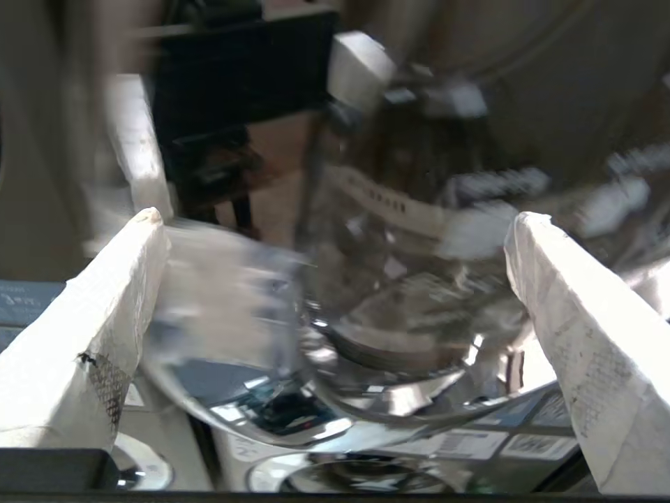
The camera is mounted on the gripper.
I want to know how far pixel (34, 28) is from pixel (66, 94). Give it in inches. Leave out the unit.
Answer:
2.3
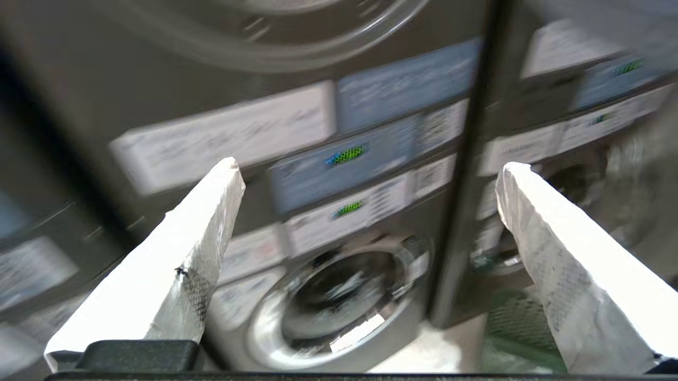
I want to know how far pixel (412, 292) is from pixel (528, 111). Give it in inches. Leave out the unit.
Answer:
24.2
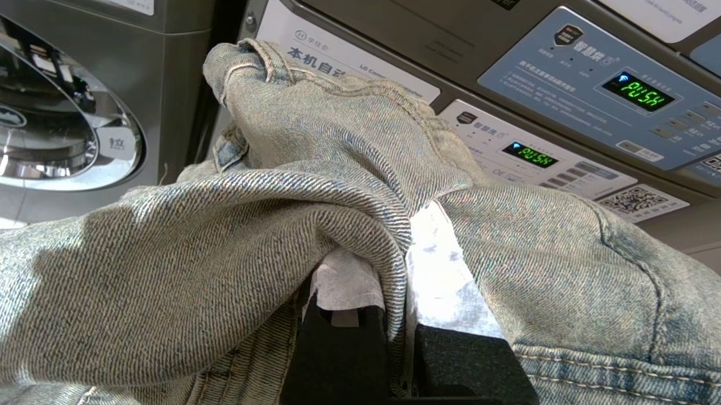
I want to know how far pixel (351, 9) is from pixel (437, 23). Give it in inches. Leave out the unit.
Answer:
3.0
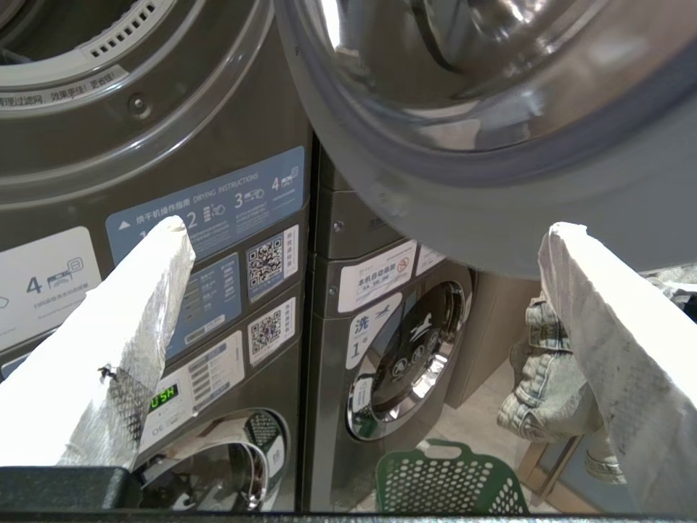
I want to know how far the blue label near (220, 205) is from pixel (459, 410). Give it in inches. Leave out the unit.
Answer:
59.4
